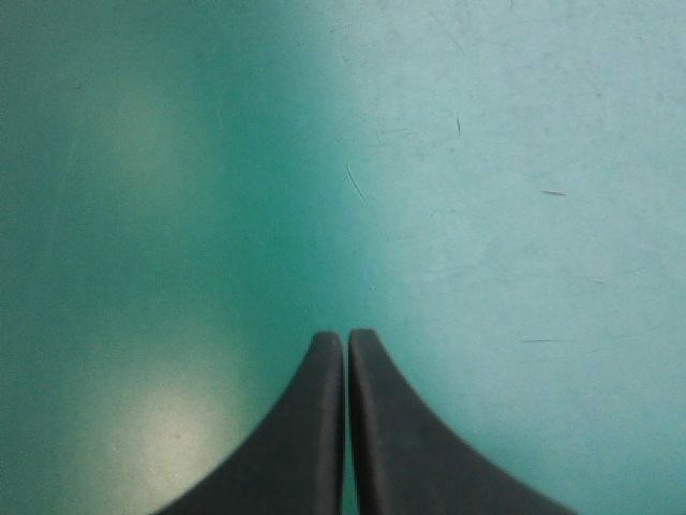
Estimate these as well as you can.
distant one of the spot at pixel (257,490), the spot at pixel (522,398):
the spot at pixel (522,398)
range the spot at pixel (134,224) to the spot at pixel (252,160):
0.06 m
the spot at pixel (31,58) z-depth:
0.26 m
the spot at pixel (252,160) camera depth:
0.23 m
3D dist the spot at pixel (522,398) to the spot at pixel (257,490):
0.16 m
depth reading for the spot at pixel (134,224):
0.23 m
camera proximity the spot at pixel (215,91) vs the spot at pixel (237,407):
the spot at pixel (237,407)
